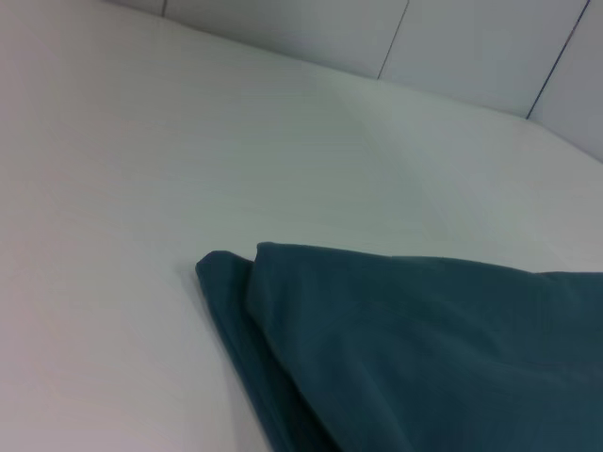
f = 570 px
Question: How far apart are the point at x=255, y=75 and the point at x=193, y=257 in real space, point to point? Use inches. No need to be exact. Leave out the unit.
Answer: 20

Question: Find the distance between the point at x=536, y=56 and the camera. Use inches. No need to be exact. Leave out the unit.
Answer: 46

Question: In terms of depth, which comes first from the camera: the point at x=179, y=57 or the point at x=250, y=427?
Answer: point at x=250, y=427

Question: camera-to-point at x=390, y=32 minus camera-to-point at x=255, y=75? Use inches. No need to be exact. Leave out the unit.
Answer: 9

Question: Is the separation between the point at x=193, y=257 and the camera under 33 inches?
Answer: Yes

Question: Find the real distance, not the image one, between the point at x=250, y=427 and the point at x=558, y=215. Use inches. No need to be exact. Leave out the unit.
Answer: 22

Question: how far is the point at x=179, y=57 from the point at x=536, y=56 in real life
Use inches. No need to be exact. Leave out the unit.
Answer: 31

